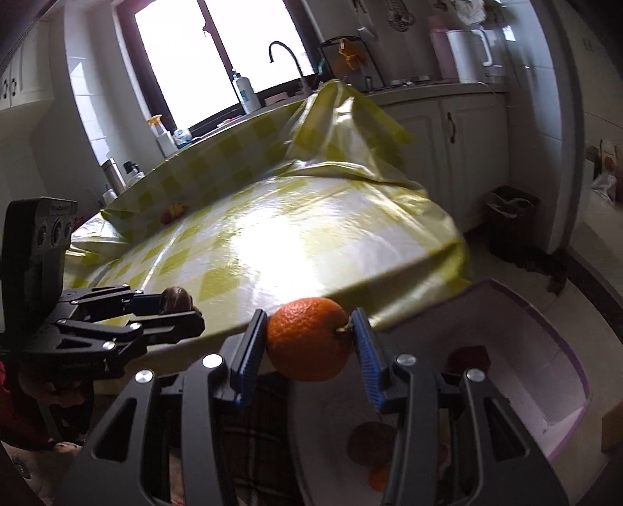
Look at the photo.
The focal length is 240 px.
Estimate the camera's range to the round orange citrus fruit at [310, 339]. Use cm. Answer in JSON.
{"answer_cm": 9.6}
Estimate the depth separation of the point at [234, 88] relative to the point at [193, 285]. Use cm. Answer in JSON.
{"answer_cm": 75.3}
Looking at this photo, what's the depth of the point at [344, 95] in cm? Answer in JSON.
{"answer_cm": 33.4}
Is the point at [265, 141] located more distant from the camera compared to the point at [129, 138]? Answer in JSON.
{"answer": false}
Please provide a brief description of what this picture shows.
A gripper holds an orange fruit near a light-coloured bin in a kitchen, with a yellow and white checked cloth covering a surface and a second gripper visible on the left.
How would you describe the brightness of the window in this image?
Overexposed and nearly pure white
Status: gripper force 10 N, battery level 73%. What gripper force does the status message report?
10 N
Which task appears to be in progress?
Moving fruit with a gripper
